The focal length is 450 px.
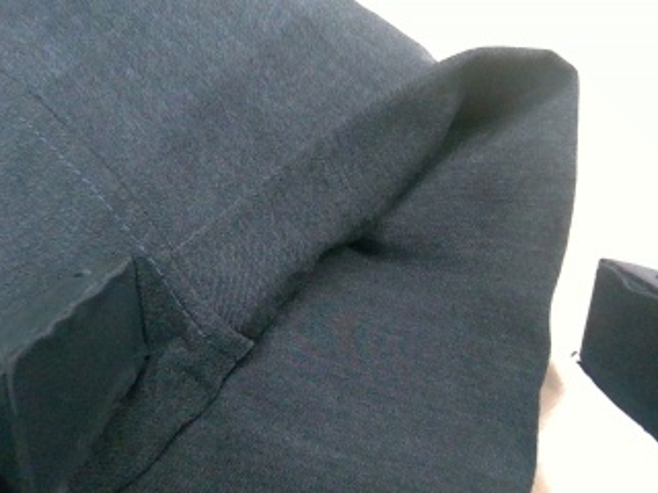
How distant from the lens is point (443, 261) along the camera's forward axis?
4.32 inches

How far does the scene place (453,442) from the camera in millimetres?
93

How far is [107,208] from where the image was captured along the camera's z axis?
0.100 m

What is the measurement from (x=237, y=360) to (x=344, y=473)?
0.032 m

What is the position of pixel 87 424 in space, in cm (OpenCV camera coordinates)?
(-3.7, 2.8, 6.8)

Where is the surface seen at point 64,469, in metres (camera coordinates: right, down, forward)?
(-0.037, 0.032, 0.062)

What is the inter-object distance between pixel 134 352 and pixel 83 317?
0.019 meters

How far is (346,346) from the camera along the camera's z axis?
9.9 cm

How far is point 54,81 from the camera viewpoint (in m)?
0.118

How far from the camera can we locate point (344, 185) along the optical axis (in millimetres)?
110

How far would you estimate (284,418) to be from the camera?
9.2cm

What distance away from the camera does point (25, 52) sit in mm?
125

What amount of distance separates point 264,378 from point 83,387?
0.038 m

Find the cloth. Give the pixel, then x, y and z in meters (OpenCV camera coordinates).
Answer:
[196, 155], at (-0.032, -0.022, 0.107)
